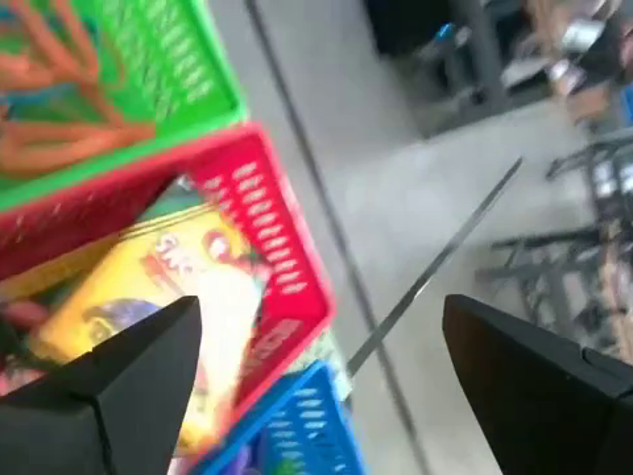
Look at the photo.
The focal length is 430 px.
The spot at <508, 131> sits 3.4 metres from the camera.
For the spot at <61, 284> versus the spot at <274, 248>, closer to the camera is the spot at <61, 284>.
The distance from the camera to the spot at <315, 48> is 1.8 metres.
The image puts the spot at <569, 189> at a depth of 3.2 metres.
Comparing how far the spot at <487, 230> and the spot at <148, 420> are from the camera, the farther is the spot at <487, 230>.
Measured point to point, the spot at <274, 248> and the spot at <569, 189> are 3.6 metres apart.
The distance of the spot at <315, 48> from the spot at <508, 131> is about 2.2 metres.
